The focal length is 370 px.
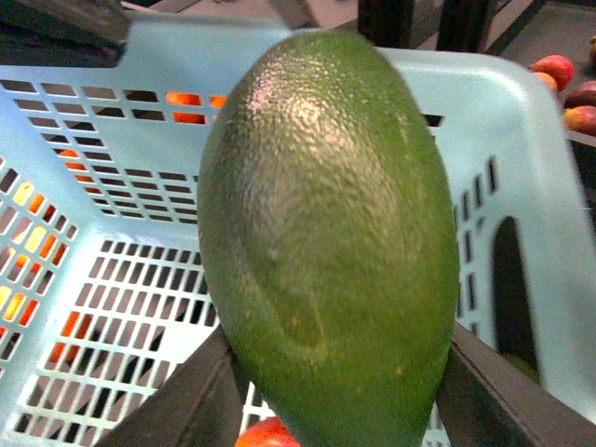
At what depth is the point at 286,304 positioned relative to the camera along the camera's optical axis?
0.221ft

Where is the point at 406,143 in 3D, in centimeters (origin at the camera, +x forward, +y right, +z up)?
(6.8, 2.0, 1.5)

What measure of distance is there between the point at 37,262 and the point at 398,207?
0.35 metres

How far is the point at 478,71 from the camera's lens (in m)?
0.19

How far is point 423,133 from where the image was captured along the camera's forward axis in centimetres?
7.3

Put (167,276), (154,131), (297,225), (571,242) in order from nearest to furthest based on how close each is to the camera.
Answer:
(297,225), (571,242), (154,131), (167,276)

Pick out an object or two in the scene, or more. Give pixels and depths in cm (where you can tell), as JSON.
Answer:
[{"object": "light teal basket", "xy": [548, 187], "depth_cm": 15.8}, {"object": "mango", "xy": [264, 433]}, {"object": "avocado", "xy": [325, 242], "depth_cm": 6.5}]

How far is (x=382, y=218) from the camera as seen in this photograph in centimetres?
6.5

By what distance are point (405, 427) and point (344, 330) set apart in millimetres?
30

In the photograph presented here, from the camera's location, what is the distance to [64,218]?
34.4 centimetres

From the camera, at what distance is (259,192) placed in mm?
67

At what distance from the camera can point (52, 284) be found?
332 mm

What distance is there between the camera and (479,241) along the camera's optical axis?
0.20m

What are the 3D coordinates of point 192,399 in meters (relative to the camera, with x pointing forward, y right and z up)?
(0.069, -0.020, -0.032)

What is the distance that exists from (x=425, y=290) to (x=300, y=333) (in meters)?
0.02

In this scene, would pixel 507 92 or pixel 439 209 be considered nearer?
pixel 439 209

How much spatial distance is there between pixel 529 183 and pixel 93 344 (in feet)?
1.13

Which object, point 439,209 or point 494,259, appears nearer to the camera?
point 439,209
